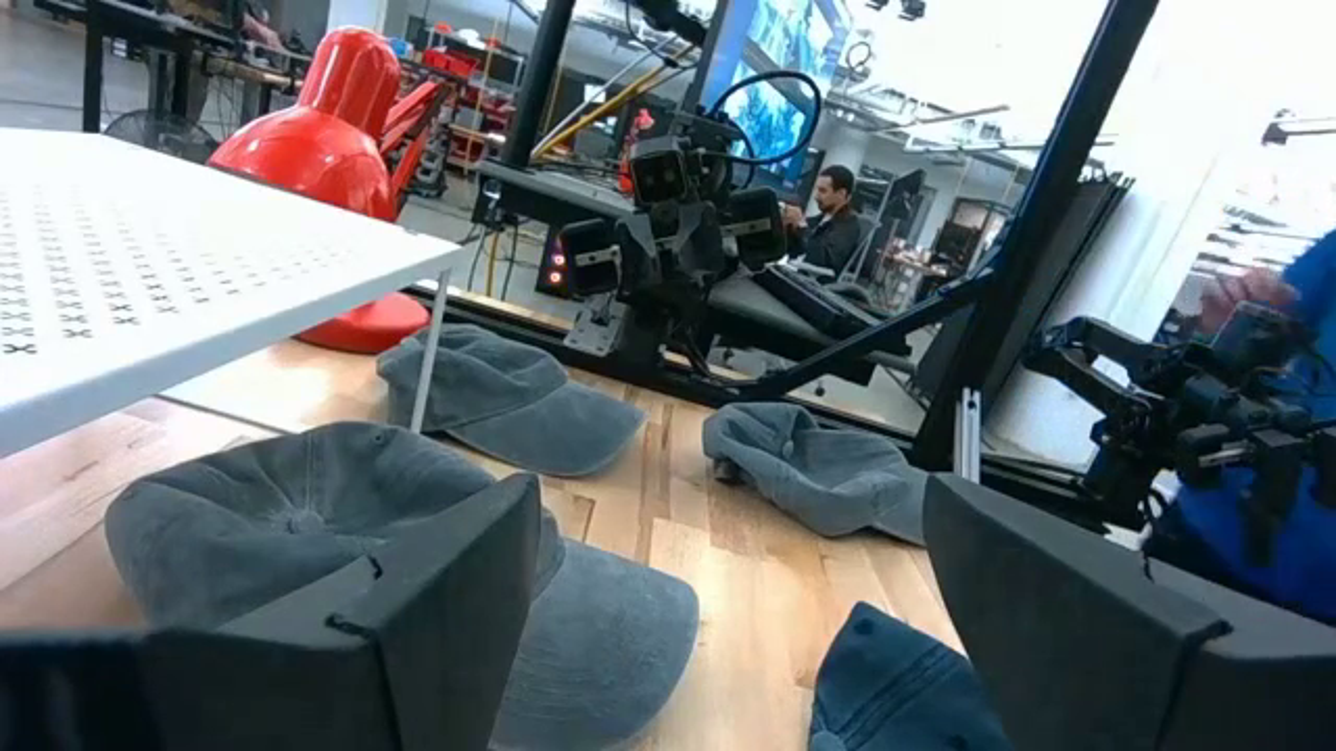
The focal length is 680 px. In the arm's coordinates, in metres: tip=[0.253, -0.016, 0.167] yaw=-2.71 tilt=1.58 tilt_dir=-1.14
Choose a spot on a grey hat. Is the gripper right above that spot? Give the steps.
Grey hat: pixel (211, 574)
Where the gripper would land: below the image
Error right in the image ≈ -0.158 m
Error up in the image ≈ 0.135 m
Image right, in the arm's axes = (cos(yaw), sin(yaw)) = (cos(-2.71), sin(-2.71)) = (-0.908, -0.418)
Image up, in the arm's axes = (-sin(yaw), cos(yaw)) = (0.418, -0.908)
Move = error right · image right + error up · image up = -0.158 · (-0.908, -0.418) + 0.135 · (0.418, -0.908) = (0.200, -0.057) m
Target = tip + move = (0.253, -0.016) + (0.200, -0.057) = (0.453, -0.073) m
Distance to move = √(0.200² + (-0.057)²) = 0.208 m
Lined up (within 0.02 m)? 0.208 ≥ 0.02, so no
